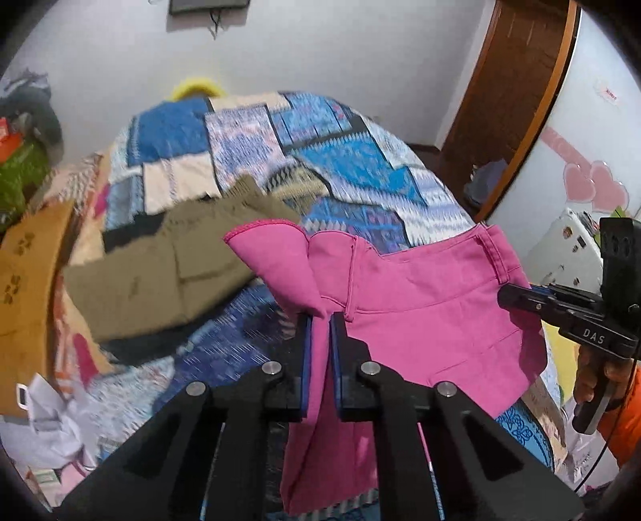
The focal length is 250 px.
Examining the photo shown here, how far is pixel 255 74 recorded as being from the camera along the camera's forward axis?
41.44 inches

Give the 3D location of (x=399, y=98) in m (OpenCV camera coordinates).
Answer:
(0.608, -1.251, 1.565)

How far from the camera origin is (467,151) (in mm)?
1789

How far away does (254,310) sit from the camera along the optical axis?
250mm

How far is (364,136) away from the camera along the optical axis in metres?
0.569

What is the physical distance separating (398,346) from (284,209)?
0.798 ft

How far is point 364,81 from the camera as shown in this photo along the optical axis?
1352mm

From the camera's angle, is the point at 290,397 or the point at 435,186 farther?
the point at 435,186

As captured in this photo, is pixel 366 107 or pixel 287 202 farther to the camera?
pixel 366 107

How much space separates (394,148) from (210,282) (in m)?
0.526

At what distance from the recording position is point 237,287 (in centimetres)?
27.8

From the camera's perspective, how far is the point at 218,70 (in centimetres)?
93.6

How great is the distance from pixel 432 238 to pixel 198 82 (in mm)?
1331

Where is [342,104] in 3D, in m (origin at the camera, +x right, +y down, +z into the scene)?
(0.060, -0.442, 0.607)

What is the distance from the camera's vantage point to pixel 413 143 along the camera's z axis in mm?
2027

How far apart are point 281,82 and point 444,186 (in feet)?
3.874

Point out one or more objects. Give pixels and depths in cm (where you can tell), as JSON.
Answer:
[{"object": "wooden door", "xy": [513, 100]}, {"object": "blue patchwork blanket", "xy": [353, 160], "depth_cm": 53.9}, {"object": "orange cloth", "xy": [28, 281]}, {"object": "pink pants", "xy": [421, 305], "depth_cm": 17.1}]

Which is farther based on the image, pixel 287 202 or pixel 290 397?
pixel 287 202
